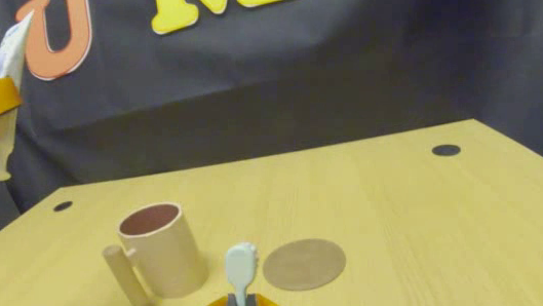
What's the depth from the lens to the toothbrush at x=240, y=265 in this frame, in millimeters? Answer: 138 millimeters.
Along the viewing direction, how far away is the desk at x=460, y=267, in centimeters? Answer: 28.8 centimeters.
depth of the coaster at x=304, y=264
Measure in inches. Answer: 14.3 inches.
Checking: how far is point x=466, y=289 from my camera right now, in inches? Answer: 10.1 inches.
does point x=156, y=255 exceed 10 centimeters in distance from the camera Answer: Yep.
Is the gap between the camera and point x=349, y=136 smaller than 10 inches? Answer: Nope.
